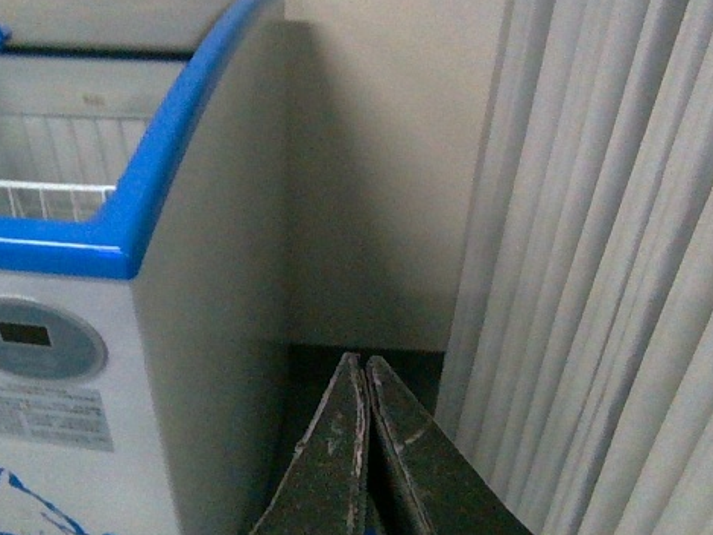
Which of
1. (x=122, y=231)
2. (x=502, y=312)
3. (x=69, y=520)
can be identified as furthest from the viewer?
(x=502, y=312)

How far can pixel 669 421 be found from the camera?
1.401 feet

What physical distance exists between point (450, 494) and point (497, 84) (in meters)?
0.691

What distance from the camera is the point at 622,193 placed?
477 millimetres

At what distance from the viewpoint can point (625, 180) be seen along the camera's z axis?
472 mm

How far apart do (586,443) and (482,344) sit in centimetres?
25.3

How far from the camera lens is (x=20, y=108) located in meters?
0.829

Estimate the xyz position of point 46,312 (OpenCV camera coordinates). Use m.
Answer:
(-0.203, 0.030, 0.383)

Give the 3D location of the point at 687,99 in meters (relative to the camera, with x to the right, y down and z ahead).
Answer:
(0.214, -0.109, 0.402)

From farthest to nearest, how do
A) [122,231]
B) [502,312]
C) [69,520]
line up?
[502,312]
[69,520]
[122,231]

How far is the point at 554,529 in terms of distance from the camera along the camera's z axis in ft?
1.983

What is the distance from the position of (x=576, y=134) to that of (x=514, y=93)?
0.485 ft

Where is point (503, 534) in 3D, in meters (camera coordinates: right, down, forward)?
(0.016, 0.029, 0.069)

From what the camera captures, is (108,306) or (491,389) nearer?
(108,306)

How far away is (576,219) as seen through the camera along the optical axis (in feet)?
1.781

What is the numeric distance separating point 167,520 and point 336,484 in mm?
503

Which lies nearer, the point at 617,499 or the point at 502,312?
the point at 617,499

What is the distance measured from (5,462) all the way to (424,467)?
51.5cm

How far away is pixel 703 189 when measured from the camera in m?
0.389

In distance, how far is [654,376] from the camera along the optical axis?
1.437ft

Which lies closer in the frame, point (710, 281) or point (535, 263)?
point (710, 281)

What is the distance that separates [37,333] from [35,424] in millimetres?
98

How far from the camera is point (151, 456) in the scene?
0.462 meters
